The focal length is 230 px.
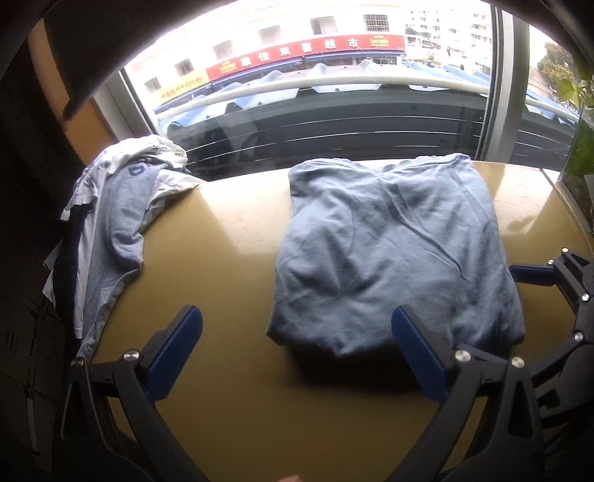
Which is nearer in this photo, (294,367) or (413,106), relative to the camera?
(294,367)

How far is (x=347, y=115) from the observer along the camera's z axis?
0.493 metres

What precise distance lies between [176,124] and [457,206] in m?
0.689

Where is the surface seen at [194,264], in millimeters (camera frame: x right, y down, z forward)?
(-119, 24, 241)

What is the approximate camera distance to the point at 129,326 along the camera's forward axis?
0.206 m

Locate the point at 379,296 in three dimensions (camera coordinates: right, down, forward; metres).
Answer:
(0.057, 0.037, 0.150)

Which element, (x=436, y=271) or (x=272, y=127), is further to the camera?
(x=272, y=127)

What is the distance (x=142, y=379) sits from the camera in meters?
0.055

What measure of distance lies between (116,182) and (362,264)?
0.383 m

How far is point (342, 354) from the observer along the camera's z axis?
0.140 m

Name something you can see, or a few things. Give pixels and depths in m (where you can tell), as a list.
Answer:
- railing (334, 80): 0.400 m
- round ochre table (230, 237): 0.251 m
- folded blue-grey garment (394, 252): 0.168 m
- potted plant (579, 148)

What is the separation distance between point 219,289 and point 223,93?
1.601ft

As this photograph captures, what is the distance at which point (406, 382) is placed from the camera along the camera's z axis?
0.128m

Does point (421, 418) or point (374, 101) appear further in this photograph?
point (374, 101)

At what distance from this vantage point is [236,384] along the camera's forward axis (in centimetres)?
15.3

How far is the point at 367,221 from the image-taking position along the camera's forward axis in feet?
0.623

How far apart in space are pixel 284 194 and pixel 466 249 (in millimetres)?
210

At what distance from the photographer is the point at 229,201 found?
29.3cm
